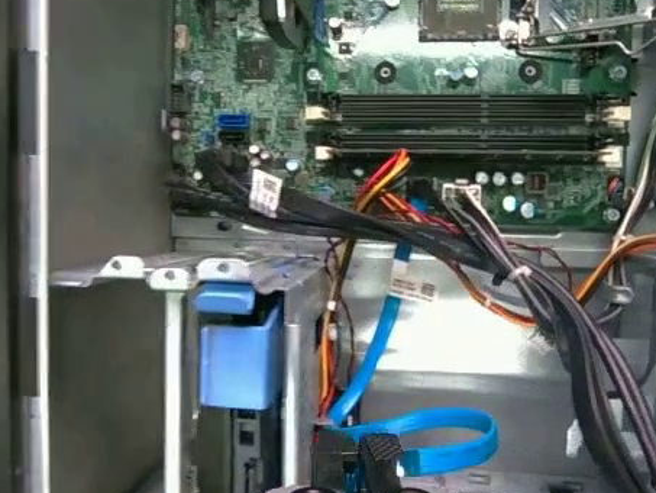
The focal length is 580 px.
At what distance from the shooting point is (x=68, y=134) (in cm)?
20.9

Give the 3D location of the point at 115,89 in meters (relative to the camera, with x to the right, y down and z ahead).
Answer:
(-0.095, -0.070, 0.253)

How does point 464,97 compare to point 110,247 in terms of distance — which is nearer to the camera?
point 110,247

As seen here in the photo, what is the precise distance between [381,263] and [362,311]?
0.03m

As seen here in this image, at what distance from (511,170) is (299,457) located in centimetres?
18.4

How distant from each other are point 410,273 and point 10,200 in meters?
0.17

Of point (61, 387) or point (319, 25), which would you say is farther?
point (319, 25)

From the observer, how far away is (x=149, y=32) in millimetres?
291

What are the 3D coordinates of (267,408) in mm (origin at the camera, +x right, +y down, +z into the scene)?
(-20, 52, 185)

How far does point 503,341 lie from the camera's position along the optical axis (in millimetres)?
326

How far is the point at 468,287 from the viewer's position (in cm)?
29.6

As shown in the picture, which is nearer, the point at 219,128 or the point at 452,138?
the point at 452,138

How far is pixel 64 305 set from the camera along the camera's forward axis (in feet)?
0.71

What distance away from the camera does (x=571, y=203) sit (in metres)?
0.30

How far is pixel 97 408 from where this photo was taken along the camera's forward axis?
0.25 m

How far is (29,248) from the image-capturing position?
178 millimetres

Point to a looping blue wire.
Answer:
[449, 460]

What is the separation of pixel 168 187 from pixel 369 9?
144 millimetres
